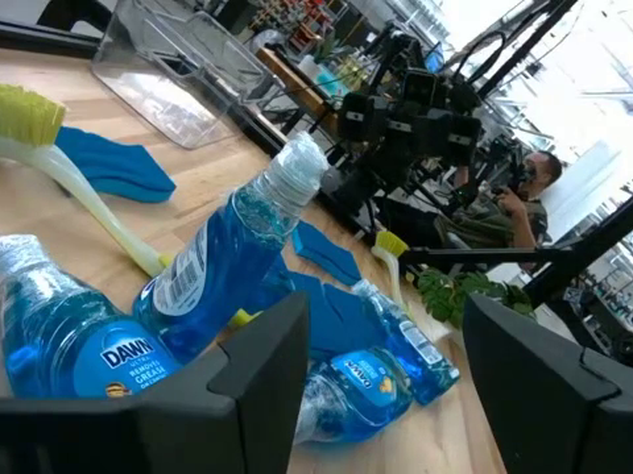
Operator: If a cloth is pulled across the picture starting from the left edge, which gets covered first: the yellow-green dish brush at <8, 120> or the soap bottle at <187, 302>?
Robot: the yellow-green dish brush
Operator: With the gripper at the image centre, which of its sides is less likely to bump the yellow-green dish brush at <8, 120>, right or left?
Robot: right
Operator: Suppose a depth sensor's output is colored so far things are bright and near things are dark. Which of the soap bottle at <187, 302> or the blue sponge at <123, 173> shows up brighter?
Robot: the blue sponge
